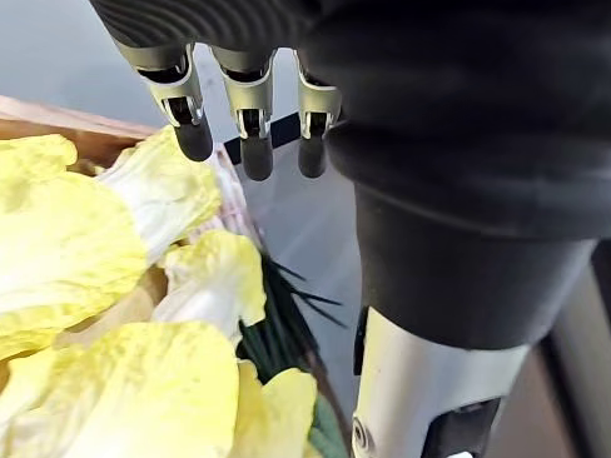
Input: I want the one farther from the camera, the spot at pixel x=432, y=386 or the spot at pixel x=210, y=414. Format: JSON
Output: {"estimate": "spot at pixel x=210, y=414"}
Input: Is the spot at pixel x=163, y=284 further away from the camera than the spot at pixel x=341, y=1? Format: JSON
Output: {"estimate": true}
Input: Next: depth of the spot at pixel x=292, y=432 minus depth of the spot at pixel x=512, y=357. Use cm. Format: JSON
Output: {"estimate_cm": 29.9}
